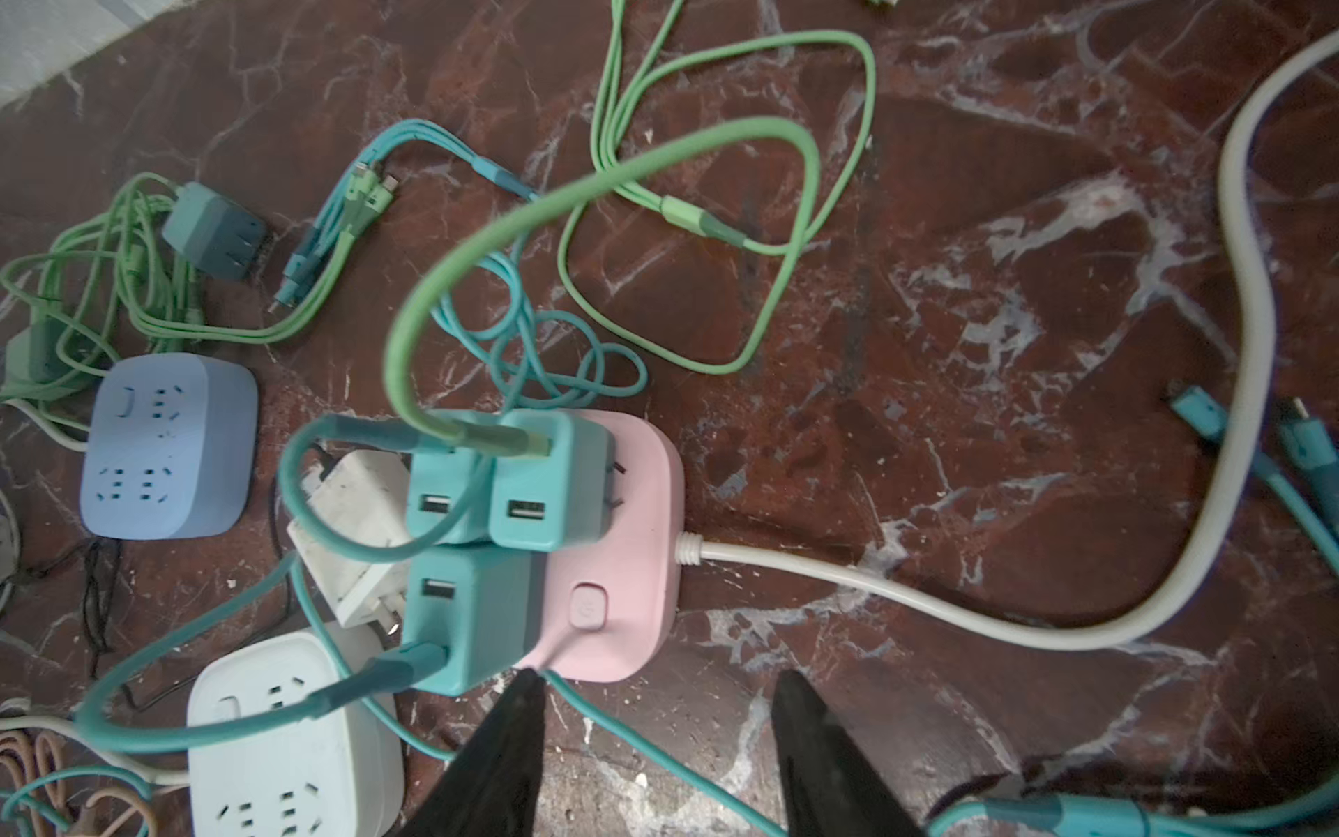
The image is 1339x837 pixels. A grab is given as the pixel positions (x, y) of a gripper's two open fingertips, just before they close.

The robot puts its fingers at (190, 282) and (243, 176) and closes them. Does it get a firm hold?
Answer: Yes

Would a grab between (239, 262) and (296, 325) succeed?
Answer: No

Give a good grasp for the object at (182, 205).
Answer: [[196, 276], [241, 186]]

